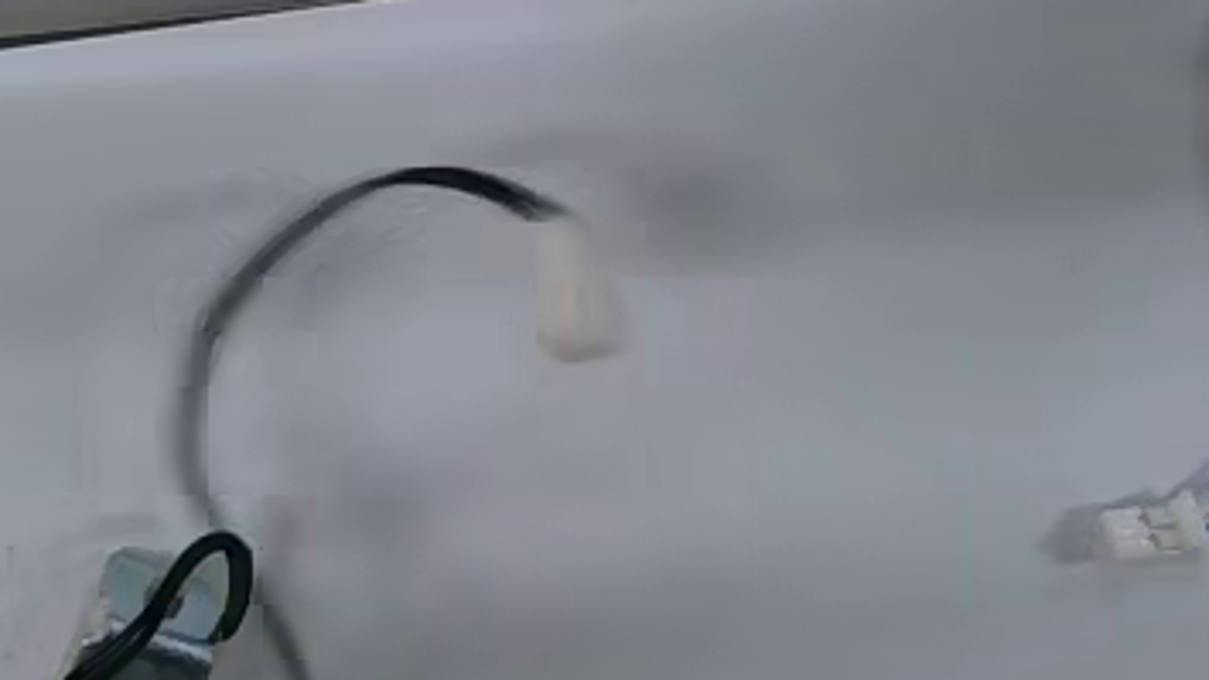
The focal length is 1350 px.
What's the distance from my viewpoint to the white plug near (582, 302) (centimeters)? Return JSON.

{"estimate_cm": 10.9}

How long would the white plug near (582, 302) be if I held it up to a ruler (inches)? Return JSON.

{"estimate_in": 0.5}

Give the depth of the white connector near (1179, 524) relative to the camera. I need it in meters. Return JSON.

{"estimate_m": 0.119}

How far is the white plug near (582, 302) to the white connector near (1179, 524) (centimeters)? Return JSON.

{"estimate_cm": 5.9}

